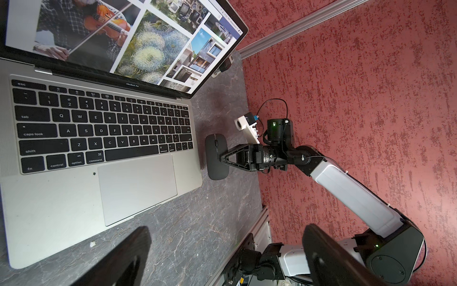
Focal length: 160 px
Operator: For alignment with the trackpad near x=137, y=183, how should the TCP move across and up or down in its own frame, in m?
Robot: left by 0.158 m, down by 0.100 m
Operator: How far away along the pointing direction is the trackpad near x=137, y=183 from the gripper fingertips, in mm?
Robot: about 160 mm
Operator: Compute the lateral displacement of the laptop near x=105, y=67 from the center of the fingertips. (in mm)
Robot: left by 183 mm
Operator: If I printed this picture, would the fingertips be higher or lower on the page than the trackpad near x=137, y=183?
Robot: lower
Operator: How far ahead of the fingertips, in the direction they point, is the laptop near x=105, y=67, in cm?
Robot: about 20.2 cm
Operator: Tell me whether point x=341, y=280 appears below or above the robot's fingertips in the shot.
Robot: below
